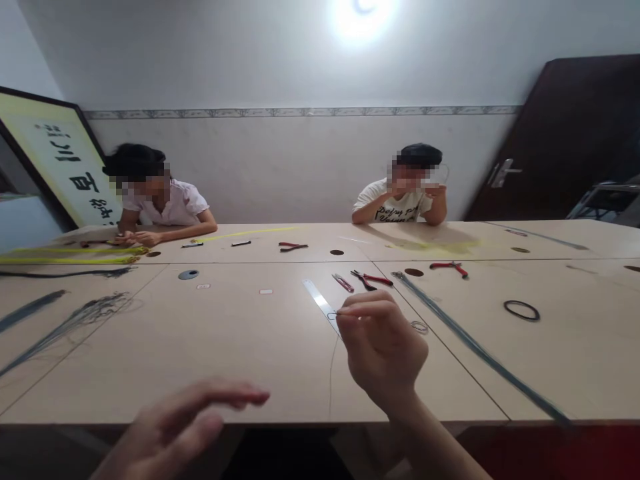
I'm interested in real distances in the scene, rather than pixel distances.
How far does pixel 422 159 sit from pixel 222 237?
3.498 ft

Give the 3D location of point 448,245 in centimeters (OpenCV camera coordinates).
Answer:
(51.6, 3.2, 97.2)

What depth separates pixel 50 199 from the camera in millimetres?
1313

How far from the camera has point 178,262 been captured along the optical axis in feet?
2.28

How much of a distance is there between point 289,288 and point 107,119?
234.7 centimetres

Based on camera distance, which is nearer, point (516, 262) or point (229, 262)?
point (229, 262)

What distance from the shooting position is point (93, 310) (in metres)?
0.44

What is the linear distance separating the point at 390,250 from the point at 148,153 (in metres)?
1.13

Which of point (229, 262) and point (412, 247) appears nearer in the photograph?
point (229, 262)

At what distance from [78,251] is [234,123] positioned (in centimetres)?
171.5

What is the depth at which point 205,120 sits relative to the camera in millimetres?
1642

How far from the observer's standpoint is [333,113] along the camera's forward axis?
70.03 inches

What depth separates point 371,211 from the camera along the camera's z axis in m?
1.19

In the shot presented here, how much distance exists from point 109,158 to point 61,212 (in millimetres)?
1458

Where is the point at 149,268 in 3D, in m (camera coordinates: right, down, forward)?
(-0.599, 0.132, 0.653)

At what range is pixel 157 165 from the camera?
0.81 meters

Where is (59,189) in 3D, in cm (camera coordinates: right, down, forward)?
(-200.6, -51.8, 131.5)

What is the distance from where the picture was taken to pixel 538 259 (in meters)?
0.93

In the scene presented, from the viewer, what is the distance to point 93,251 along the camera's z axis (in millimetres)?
765

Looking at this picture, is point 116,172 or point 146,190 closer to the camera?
point 116,172

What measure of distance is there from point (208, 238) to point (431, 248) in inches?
38.47
